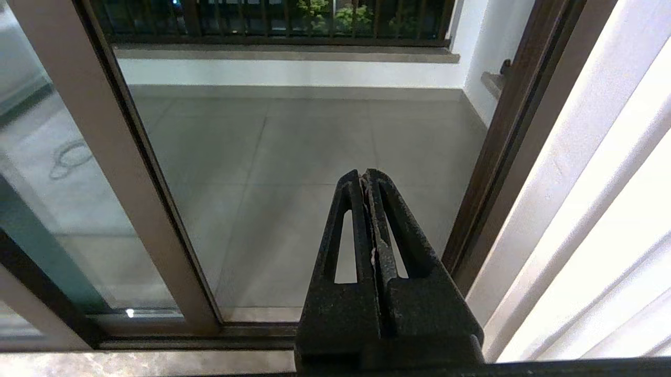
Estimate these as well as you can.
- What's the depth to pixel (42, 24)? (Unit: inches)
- 18.9 inches
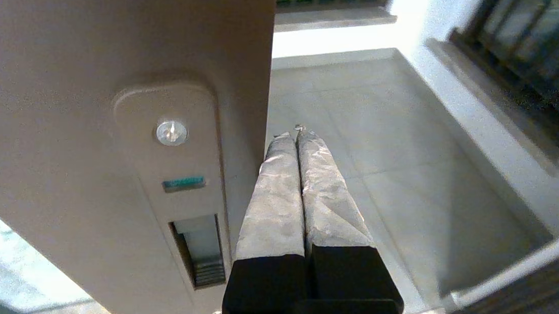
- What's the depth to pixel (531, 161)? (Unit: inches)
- 54.4 inches
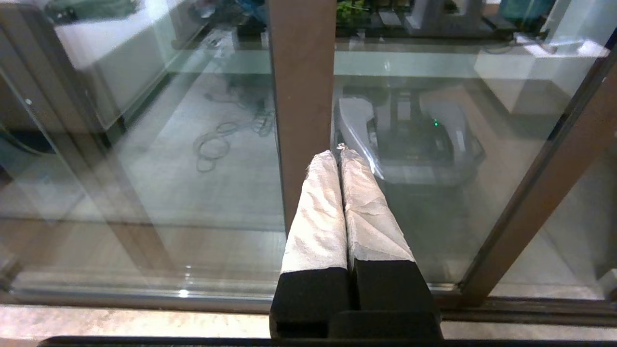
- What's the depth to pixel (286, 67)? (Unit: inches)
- 11.4 inches
